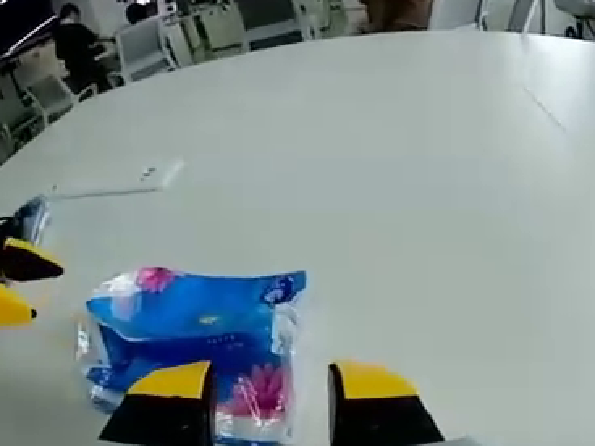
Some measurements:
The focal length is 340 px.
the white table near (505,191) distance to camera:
243 mm
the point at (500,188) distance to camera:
247 mm
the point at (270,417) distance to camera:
149 mm
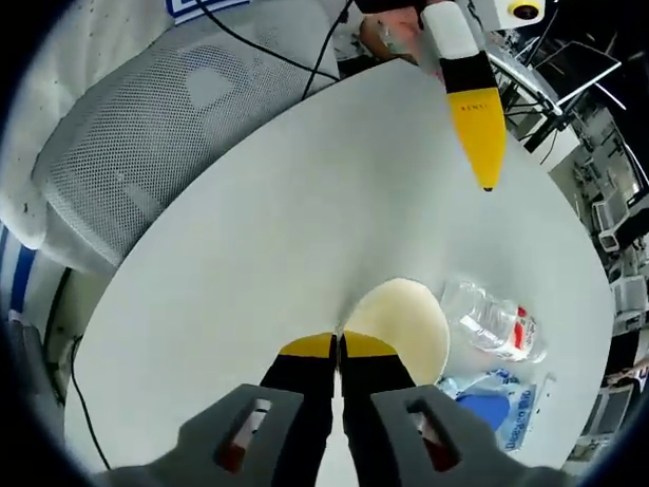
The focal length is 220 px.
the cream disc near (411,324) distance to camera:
116 mm
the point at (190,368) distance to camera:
154 mm
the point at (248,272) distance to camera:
191 mm
